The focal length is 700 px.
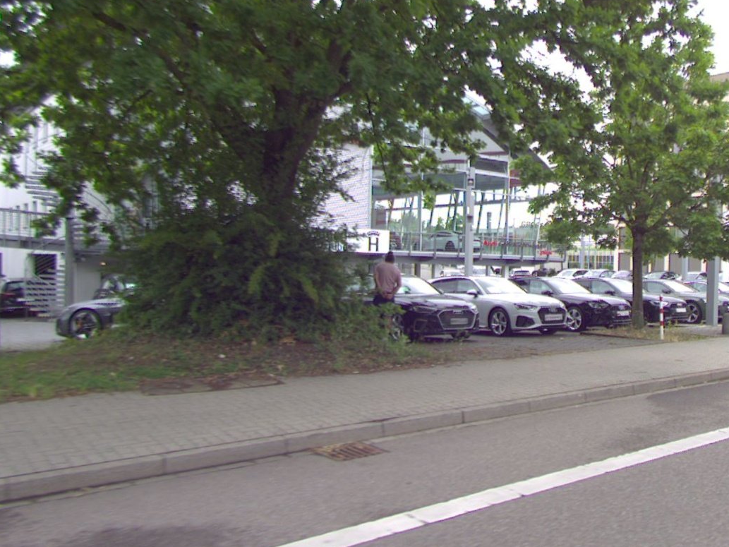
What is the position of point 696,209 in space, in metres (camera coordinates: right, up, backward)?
(8.21, 1.54, -16.41)

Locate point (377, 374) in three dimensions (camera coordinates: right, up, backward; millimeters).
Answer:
(186, -1240, -9034)

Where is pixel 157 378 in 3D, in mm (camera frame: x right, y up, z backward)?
(-2336, -1157, -8430)

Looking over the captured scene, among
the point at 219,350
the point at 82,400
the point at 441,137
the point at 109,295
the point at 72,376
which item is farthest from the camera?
the point at 441,137

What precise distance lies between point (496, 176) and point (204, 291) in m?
33.9

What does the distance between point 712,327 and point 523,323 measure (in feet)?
19.6

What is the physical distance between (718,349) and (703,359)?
5.10 ft

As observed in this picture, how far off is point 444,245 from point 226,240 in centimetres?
2452

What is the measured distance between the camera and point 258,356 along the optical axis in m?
9.34

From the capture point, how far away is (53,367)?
8626 mm

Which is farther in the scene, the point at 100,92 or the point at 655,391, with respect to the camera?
the point at 100,92

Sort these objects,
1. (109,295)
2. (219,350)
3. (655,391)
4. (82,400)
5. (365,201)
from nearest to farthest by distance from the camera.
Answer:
(82,400) → (655,391) → (219,350) → (109,295) → (365,201)

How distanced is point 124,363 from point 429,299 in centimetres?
675

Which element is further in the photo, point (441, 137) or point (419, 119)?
point (441, 137)

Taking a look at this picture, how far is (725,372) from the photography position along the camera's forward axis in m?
10.1

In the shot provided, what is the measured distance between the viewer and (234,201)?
10070 millimetres

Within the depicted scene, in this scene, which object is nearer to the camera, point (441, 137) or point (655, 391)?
point (655, 391)

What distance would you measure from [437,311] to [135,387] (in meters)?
7.01

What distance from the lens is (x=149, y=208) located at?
10874 millimetres

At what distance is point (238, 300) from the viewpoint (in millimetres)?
10095

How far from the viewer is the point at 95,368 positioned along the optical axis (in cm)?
855

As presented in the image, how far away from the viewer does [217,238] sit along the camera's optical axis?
9.36 m

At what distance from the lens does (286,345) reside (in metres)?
9.79
